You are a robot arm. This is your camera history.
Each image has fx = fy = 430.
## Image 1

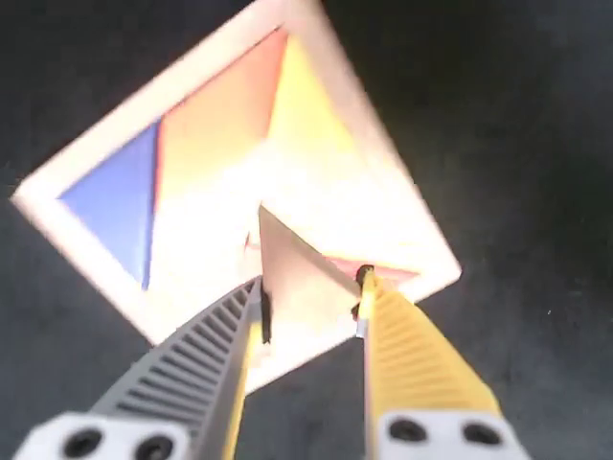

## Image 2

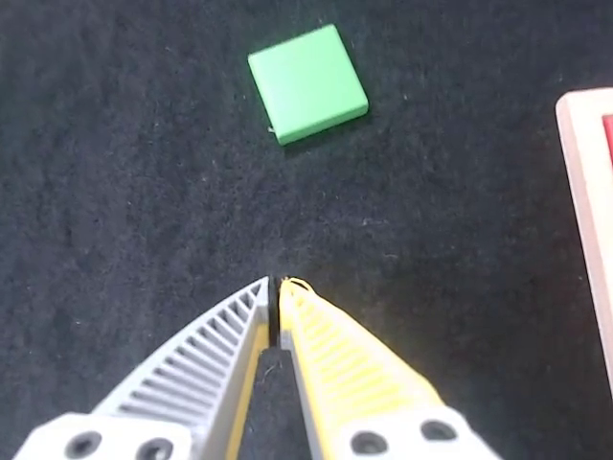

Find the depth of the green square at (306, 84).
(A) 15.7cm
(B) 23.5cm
A
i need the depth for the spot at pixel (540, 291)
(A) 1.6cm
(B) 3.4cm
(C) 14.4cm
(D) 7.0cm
C
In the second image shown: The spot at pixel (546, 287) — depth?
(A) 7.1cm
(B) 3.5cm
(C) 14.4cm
C
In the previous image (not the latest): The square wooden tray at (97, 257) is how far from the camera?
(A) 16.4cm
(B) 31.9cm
A
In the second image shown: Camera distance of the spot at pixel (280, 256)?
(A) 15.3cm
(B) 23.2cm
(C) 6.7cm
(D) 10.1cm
A
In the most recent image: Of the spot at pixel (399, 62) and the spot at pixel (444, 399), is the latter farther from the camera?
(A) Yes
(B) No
B
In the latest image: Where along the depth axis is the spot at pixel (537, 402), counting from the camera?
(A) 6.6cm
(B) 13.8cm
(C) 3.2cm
B
